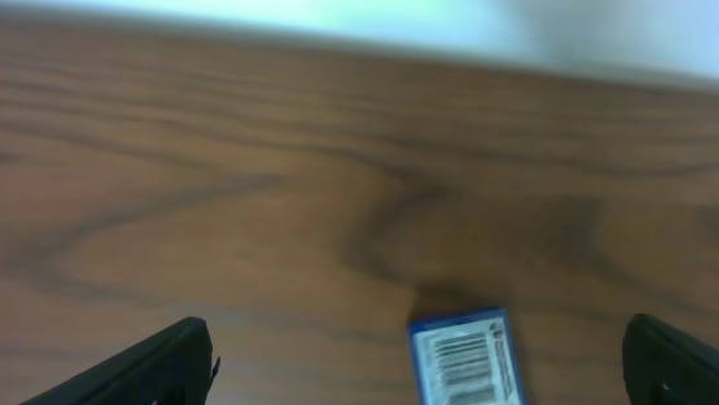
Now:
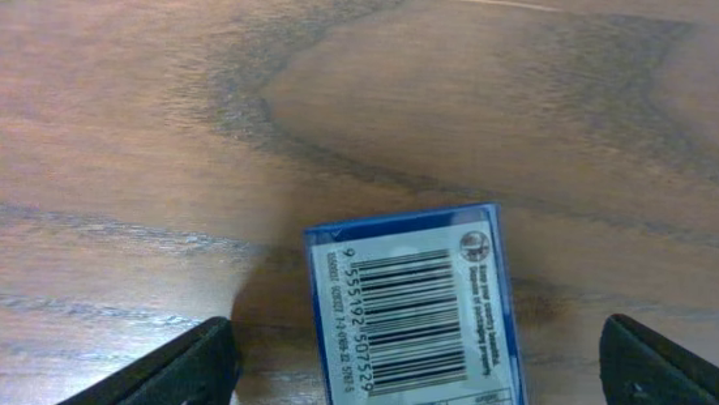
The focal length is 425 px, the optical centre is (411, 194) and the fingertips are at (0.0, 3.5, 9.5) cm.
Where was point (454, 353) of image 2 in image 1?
[490, 387]
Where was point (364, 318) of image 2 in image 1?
[443, 370]
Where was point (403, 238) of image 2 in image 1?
[461, 327]
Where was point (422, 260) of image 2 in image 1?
[471, 338]
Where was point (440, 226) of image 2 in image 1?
[479, 320]
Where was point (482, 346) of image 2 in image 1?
[503, 383]
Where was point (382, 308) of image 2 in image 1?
[452, 364]
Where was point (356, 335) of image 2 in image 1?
[439, 379]
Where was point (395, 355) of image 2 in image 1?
[460, 390]
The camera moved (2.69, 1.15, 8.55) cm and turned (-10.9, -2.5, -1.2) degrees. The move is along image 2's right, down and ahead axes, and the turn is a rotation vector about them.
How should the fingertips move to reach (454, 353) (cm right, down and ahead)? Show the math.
Same point in image 1: (490, 387)
Lens distortion: small
With the camera's turn undone = (490, 387) rotated by (10.9, 2.5, 1.2) degrees = (501, 299)
Parallax in y = 299 - 353 = -54 px
Pixels from centre = 299 - 194 = 105 px
Depth = (focal length * move down - pixels from centre * move ahead) / parallax = (425 * 1.15 - 105 * 8.55) / (-54) = (488.75 - 897.75) / (-54) = -409 / (-54) = 7.6 cm
Right of the camera = (x - centre x) * depth / focal length = (454 - 411) * 7.6 / 425 = 0.8 cm
Down from the camera = (y - centre y) * depth / focal length = (353 - 194) * 7.6 / 425 = 2.8 cm
From the fingertips = (right, down, depth) - fingertips = (0.8, 2.8, 7.6) - (0.0, 3.5, 9.5) = (0.8, -0.7, -1.9) cm
Would closing now pinch that exact spot? maybe
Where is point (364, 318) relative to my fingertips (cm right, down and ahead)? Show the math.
Same point in image 1: (443, 370)
Lens distortion: small
With the camera's turn undone = (443, 370) rotated by (10.9, 2.5, 1.2) degrees = (457, 282)
Parallax in x = 457 - 364 = 93 px
Pixels from centre = 457 - 411 = 46 px
Depth = (focal length * move right - pixels from centre * move ahead) / parallax = (425 * 2.69 - 46 * 8.55) / 93 = (1143.25 - 393.3) / 93 = 749.95 / 93 = 8.1 cm
Right of the camera = (x - centre x) * depth / focal length = (364 - 411) * 8.1 / 425 = -0.9 cm
Down from the camera = (y - centre y) * depth / focal length = (318 - 194) * 8.1 / 425 = 2.4 cm
From the fingertips = (right, down, depth) - fingertips = (-0.9, 2.4, 8.1) - (0.0, 3.5, 9.5) = (-0.9, -1.1, -1.4) cm
Would closing now pinch that exact spot? maybe
